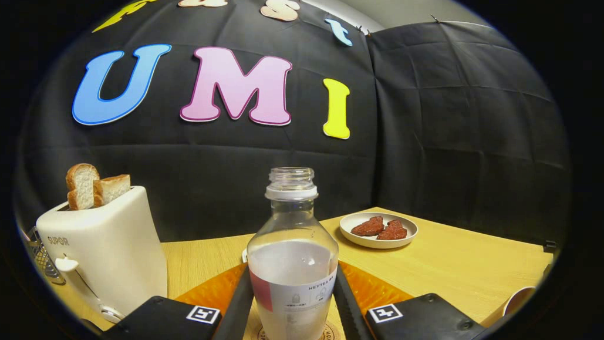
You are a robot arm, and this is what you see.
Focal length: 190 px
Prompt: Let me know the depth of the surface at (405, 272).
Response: 25.3 centimeters

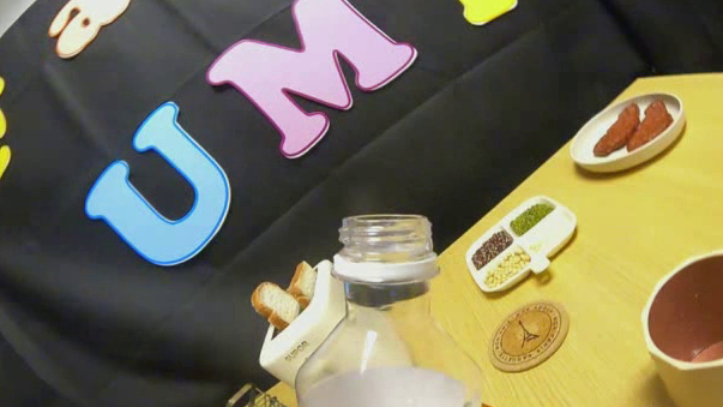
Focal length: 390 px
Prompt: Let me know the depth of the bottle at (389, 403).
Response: 9.6 centimeters

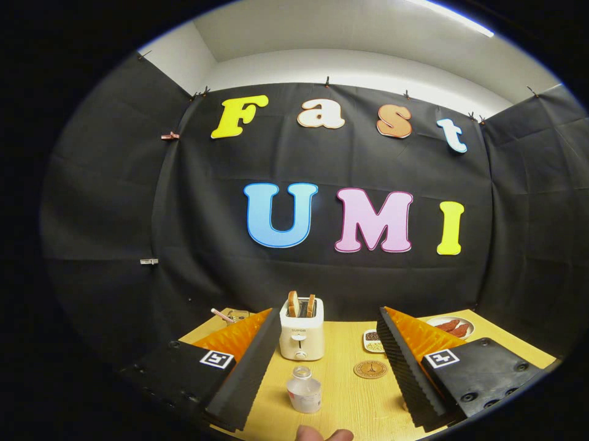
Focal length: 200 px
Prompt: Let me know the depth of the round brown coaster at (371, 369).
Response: 35.6 centimeters

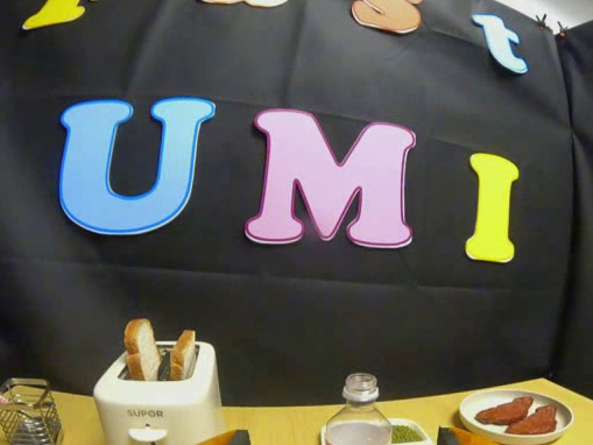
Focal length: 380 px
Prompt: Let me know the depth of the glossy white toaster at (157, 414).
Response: 28.7 centimeters

